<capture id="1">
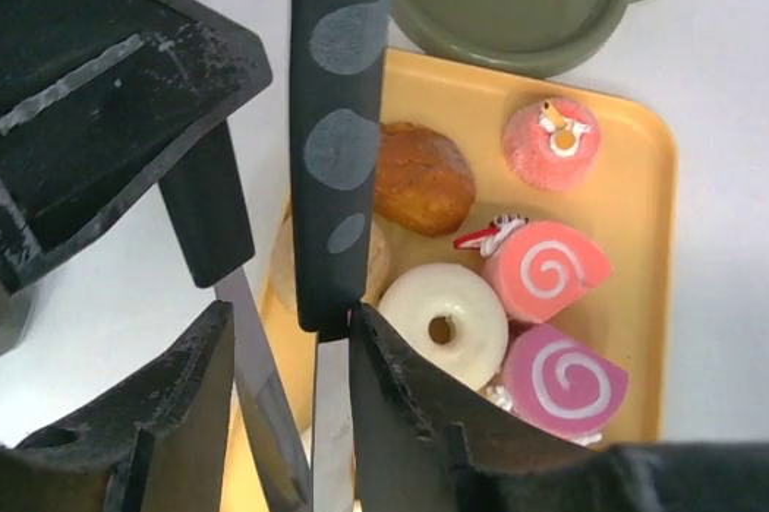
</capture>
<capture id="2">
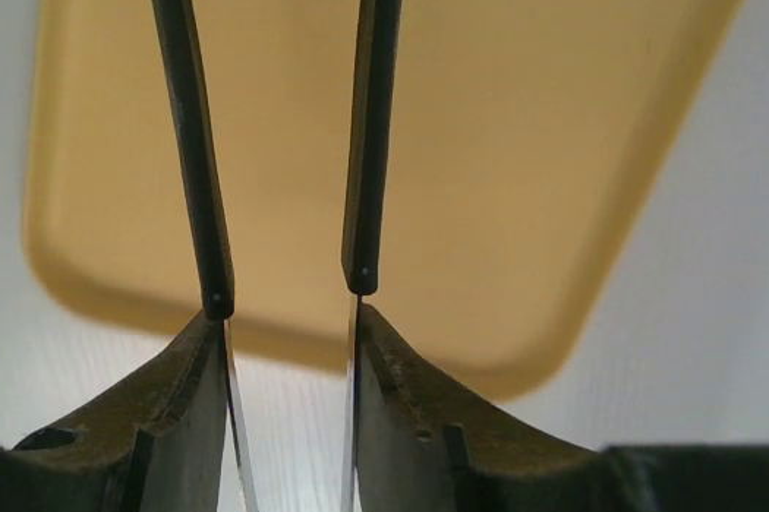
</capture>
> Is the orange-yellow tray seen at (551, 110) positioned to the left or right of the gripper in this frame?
right
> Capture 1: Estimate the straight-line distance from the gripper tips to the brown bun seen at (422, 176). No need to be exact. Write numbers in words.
twenty-two centimetres
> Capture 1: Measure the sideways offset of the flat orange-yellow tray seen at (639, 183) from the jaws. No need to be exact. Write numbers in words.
twenty-one centimetres to the right
